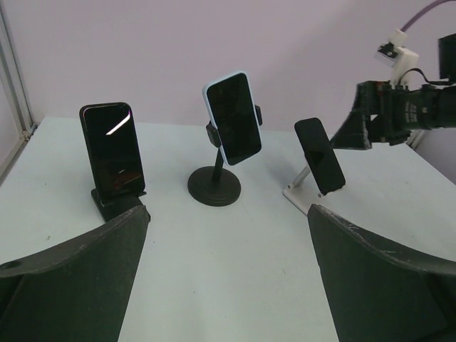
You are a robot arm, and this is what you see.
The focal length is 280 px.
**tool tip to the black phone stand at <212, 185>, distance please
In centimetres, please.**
42.5

